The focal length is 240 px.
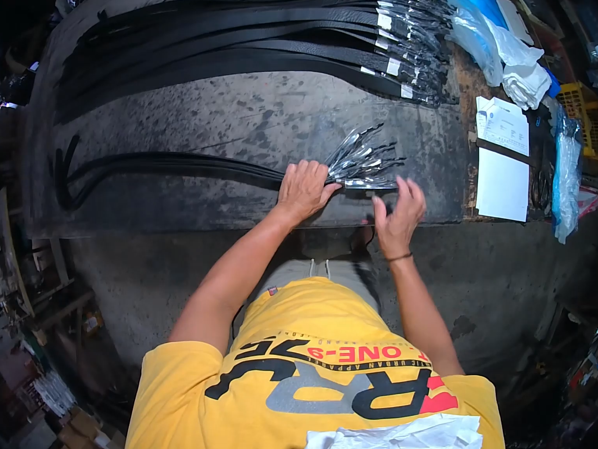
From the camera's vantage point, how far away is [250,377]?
188mm

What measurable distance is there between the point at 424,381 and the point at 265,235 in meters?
0.33

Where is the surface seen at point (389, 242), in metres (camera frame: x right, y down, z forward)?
(0.166, 0.034, 0.419)

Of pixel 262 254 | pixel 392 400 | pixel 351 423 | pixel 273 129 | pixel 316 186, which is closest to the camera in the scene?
pixel 351 423

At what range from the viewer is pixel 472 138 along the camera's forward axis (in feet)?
1.50

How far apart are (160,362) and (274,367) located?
0.441ft

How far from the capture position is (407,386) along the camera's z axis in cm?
18.6

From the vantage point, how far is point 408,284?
39.6 centimetres

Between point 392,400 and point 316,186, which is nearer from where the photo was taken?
point 392,400

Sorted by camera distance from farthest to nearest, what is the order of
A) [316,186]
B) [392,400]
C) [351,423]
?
[316,186], [392,400], [351,423]

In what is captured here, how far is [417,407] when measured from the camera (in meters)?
0.16

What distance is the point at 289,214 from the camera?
1.472ft

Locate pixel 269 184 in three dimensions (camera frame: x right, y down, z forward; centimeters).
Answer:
(-6.5, -8.9, 52.8)

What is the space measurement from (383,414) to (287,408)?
0.09 m

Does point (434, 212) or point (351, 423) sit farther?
point (434, 212)

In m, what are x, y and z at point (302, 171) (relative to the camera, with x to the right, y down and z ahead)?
(0.007, -0.103, 0.458)

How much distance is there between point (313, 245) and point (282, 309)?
98.2cm

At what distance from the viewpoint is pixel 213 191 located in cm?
53.7

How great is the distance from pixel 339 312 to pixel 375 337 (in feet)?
0.22

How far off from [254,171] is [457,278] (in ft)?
5.11

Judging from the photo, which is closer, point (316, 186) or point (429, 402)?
point (429, 402)

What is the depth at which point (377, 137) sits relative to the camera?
0.48m

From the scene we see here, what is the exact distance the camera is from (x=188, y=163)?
0.53 metres
